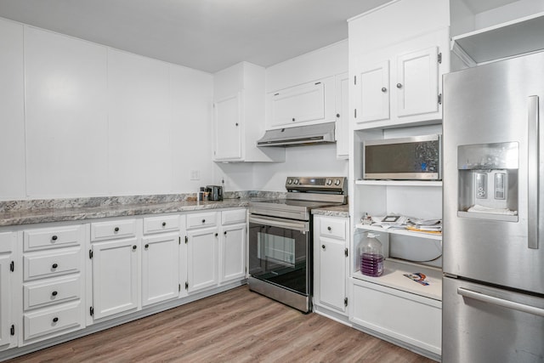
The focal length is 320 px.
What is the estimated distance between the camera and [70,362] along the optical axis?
6.98 ft

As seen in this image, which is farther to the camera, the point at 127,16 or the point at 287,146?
the point at 287,146

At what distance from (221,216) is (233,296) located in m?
0.83

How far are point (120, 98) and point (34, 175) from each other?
106 cm

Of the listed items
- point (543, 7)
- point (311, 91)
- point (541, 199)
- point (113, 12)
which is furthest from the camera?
point (311, 91)

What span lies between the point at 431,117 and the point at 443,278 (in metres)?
1.04

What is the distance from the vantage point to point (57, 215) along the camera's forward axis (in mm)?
2309

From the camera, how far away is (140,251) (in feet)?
9.00

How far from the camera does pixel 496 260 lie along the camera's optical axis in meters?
1.51

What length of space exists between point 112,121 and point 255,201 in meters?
1.65

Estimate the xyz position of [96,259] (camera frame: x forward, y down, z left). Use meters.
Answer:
(2.49, 0.62, 1.39)

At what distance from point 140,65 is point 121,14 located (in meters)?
0.88

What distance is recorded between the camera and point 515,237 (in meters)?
1.45

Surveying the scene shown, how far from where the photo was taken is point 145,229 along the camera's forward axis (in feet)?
9.08

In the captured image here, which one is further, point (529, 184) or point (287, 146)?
point (287, 146)

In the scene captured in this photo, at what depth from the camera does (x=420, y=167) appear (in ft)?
7.15

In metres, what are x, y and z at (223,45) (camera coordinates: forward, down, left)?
(3.10, -1.33, 0.47)

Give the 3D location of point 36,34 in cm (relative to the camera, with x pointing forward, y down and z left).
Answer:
(272, -127, 203)

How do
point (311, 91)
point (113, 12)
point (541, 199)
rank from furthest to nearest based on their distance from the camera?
1. point (311, 91)
2. point (113, 12)
3. point (541, 199)

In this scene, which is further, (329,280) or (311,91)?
(311,91)

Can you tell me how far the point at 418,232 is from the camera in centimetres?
215

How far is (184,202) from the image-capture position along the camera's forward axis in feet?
11.3

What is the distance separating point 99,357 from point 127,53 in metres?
2.76
